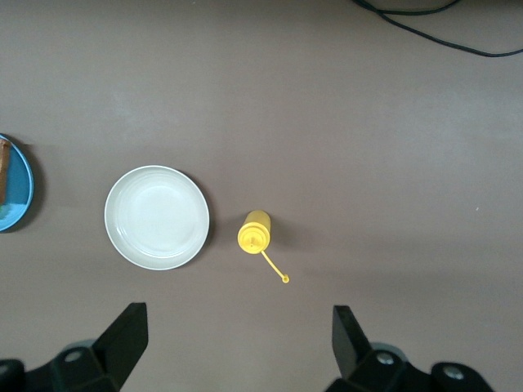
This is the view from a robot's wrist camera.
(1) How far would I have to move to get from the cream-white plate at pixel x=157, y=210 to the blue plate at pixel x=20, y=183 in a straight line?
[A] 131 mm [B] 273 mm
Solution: B
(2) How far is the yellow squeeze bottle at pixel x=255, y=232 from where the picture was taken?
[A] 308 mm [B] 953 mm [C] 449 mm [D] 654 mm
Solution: C
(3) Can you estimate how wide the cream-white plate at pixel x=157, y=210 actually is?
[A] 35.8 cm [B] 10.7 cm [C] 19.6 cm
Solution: C
